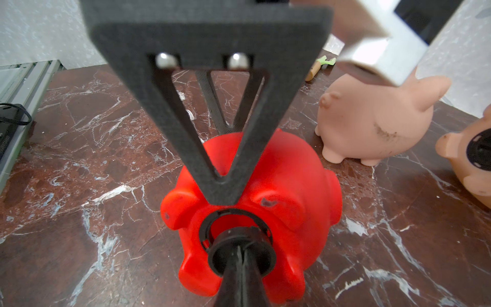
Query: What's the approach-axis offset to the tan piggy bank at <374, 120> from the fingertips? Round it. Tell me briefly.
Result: About 11cm, forward only.
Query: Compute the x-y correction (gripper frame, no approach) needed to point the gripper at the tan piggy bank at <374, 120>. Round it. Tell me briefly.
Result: Move the gripper 14cm right and 4cm up.
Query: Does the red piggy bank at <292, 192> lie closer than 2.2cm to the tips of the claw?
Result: no
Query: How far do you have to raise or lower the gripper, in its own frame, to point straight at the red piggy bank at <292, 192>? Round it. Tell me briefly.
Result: It's 3cm up in the gripper's frame.
